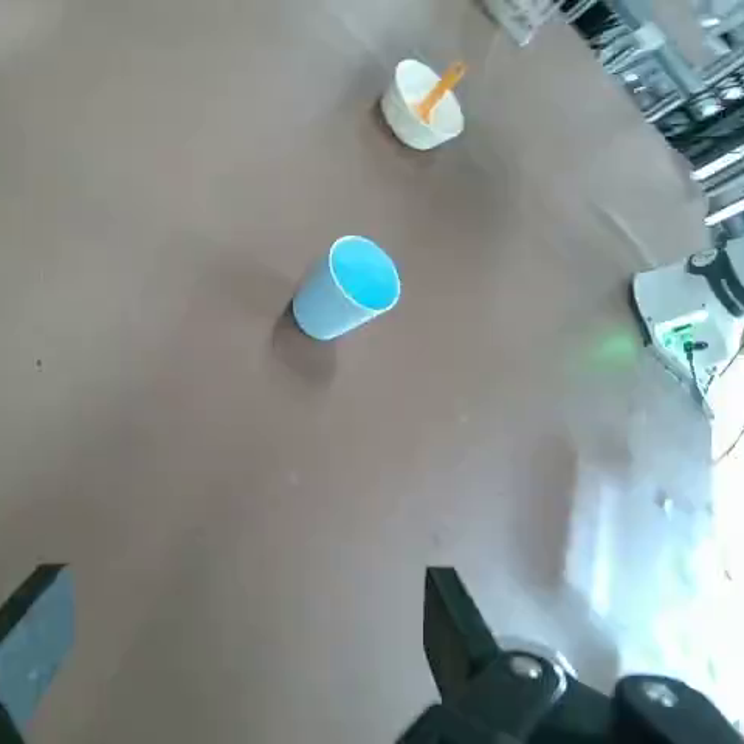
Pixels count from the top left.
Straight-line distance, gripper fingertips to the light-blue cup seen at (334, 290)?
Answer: ~0.383 meters
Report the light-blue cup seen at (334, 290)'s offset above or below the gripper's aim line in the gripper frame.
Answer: up 0.081 meters
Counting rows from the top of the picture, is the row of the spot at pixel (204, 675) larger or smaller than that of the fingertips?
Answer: larger
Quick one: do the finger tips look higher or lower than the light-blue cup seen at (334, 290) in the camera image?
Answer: lower
